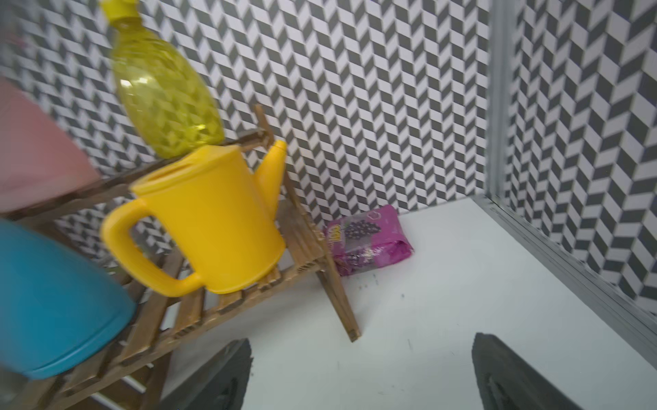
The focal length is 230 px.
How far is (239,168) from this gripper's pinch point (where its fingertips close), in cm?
17.9

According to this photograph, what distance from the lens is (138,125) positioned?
0.800 ft

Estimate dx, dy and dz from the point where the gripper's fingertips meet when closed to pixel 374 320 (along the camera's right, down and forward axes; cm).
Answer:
(4.3, 9.8, 24.7)

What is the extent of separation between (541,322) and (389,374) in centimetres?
20.3

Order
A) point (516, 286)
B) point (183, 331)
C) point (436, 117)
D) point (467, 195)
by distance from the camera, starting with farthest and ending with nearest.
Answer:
point (467, 195)
point (436, 117)
point (516, 286)
point (183, 331)

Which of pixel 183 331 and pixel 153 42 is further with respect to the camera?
pixel 153 42

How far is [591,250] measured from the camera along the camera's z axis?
1.161ft

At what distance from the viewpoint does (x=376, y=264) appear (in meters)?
0.424

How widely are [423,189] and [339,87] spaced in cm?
29.4

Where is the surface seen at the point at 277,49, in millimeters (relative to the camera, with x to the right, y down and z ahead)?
(-119, -279, 419)

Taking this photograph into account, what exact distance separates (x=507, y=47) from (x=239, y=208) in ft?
1.715

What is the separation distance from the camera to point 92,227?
0.574 metres

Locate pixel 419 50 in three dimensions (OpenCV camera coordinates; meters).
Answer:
(0.144, -0.284, 0.428)

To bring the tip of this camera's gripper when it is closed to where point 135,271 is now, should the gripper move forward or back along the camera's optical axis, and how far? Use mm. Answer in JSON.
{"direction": "forward", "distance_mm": 87}

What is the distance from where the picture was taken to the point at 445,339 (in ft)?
0.973

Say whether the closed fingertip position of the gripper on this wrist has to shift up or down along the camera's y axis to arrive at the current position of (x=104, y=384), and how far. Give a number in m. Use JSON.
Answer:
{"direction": "down", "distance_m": 0.086}

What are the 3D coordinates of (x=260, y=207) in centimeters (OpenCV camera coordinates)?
(-8.3, -0.5, 23.3)

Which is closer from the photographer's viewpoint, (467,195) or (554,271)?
(554,271)

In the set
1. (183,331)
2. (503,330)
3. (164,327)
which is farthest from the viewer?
(503,330)

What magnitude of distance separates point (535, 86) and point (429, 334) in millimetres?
417

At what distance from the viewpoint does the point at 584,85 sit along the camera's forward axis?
307 millimetres

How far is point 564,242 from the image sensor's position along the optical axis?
405 millimetres

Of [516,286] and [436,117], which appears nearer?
[516,286]

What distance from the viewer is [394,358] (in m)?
0.290

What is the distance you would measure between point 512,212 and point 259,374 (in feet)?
1.852

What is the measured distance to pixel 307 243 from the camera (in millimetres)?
270

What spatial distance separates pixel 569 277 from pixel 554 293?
56 millimetres
